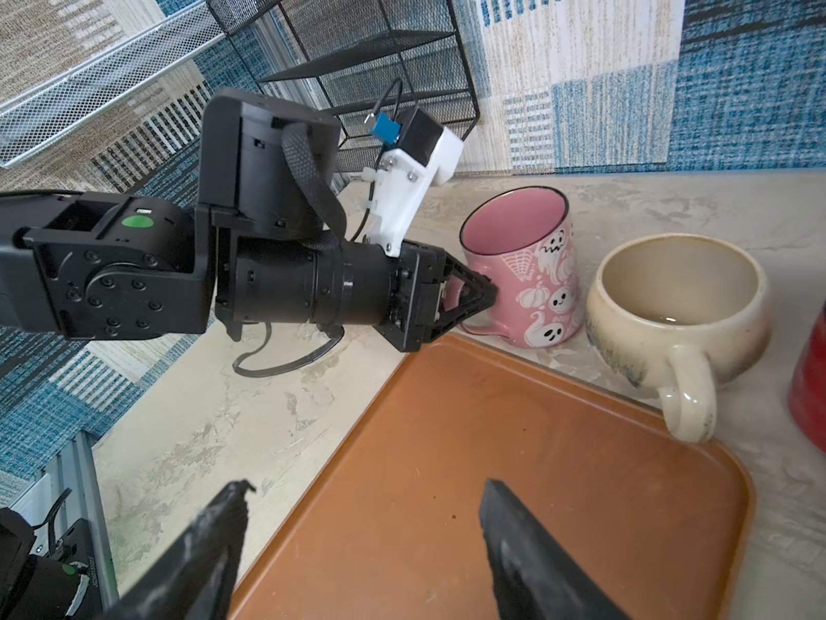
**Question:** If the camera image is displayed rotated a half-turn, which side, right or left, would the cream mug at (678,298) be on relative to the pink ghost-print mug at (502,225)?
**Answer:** left

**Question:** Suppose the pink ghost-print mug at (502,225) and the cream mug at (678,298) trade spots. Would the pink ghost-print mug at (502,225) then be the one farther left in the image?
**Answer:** no

